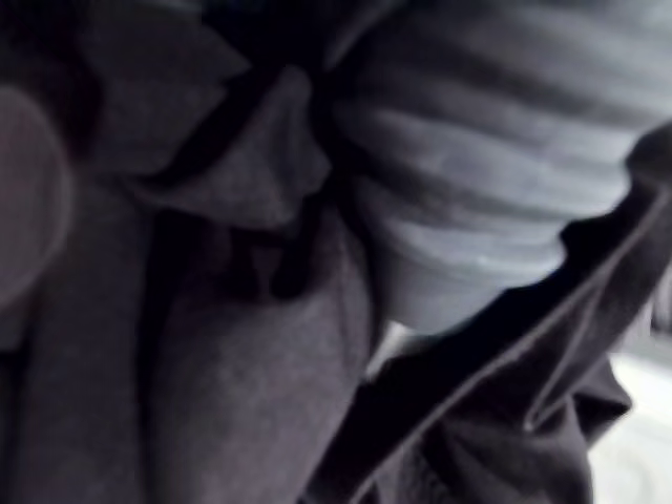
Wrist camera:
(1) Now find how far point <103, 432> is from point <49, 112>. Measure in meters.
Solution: approx. 0.070 m
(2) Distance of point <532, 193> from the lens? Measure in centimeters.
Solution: approx. 5.1 cm
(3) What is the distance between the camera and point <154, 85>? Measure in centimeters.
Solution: approx. 6.7 cm
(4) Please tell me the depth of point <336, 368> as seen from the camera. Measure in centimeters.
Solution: approx. 6.2 cm
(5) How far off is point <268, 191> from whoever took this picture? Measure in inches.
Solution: approx. 2.4 in
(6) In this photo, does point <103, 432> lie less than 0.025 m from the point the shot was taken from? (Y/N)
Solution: N
